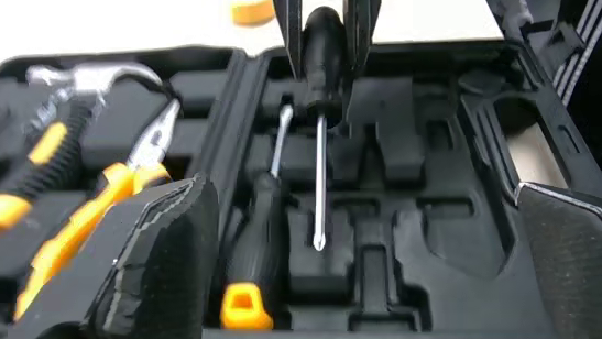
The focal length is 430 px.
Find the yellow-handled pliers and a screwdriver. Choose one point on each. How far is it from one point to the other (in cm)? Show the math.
Yellow-handled pliers: at (123, 179), depth ≈ 22.3 cm
Screwdriver: at (258, 262), depth ≈ 18.9 cm
Offset in the image plane ≈ 8.6 cm
Depth offset = 22.3 - 18.9 = 3.4 cm
Straight-line distance = sqrt(offset in the image plane^2 + depth offset^2) = sqrt(8.6^2 + 3.4^2) = 9.2 cm
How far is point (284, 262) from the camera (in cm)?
19.5
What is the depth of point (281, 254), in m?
0.20
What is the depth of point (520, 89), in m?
0.27
